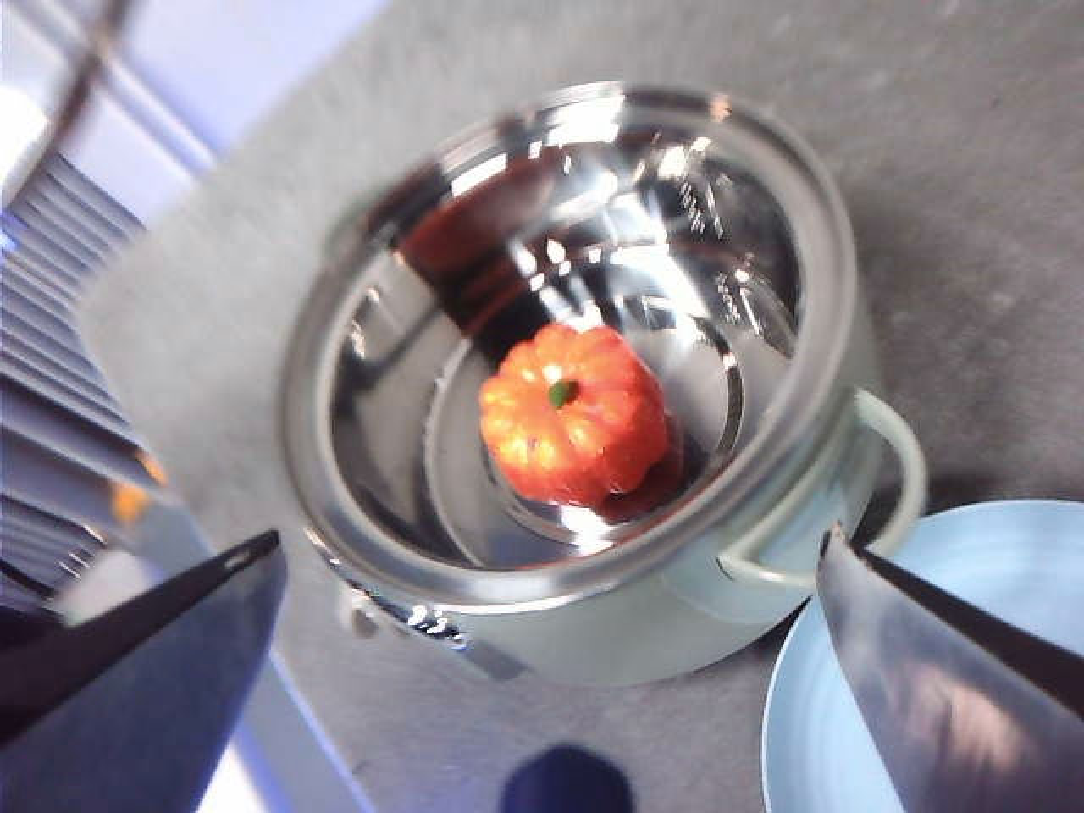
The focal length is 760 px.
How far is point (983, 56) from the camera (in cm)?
43.8
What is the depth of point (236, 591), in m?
0.105
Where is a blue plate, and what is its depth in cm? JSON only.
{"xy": [1010, 558], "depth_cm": 30.7}
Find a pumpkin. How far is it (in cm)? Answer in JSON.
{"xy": [573, 414], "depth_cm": 30.4}
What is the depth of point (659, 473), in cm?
31.9
